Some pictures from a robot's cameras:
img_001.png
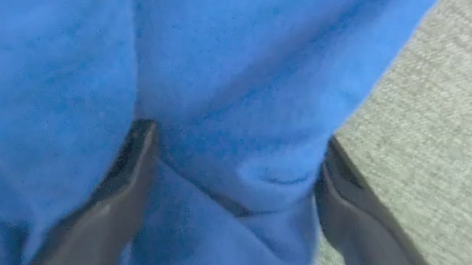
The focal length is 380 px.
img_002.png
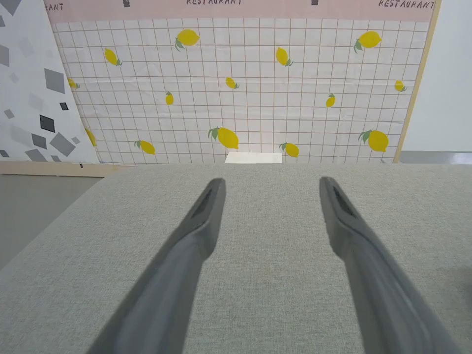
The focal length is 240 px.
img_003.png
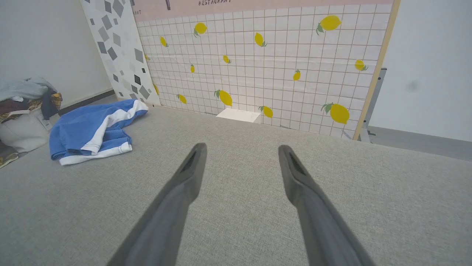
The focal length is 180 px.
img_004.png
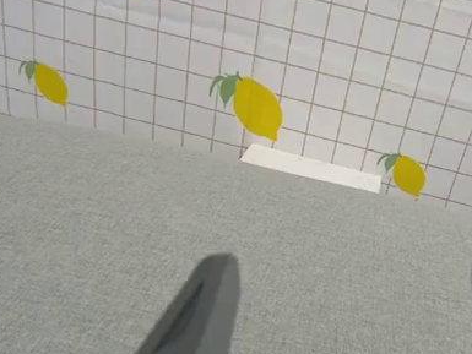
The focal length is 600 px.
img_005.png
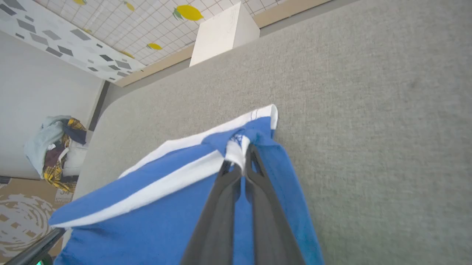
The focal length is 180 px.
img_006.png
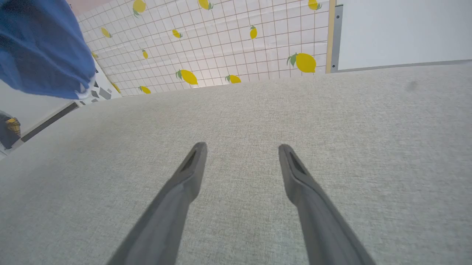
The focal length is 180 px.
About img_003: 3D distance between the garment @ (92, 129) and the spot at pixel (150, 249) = 44 cm
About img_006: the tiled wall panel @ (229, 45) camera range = 80 cm
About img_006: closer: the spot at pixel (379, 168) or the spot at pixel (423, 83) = the spot at pixel (379, 168)
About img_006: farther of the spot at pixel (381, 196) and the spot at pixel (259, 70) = the spot at pixel (259, 70)
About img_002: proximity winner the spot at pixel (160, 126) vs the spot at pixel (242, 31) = the spot at pixel (242, 31)
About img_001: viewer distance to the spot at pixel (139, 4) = 9 cm
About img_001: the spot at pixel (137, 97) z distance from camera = 10 cm
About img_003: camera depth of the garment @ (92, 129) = 39 cm
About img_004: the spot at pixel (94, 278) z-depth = 30 cm
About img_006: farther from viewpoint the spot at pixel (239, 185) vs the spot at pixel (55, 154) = the spot at pixel (55, 154)
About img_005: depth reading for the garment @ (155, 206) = 19 cm
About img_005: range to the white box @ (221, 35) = 65 cm
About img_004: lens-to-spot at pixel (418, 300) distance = 30 cm
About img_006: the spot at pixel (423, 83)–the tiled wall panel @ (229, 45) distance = 71 cm
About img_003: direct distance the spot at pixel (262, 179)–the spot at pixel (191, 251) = 13 cm
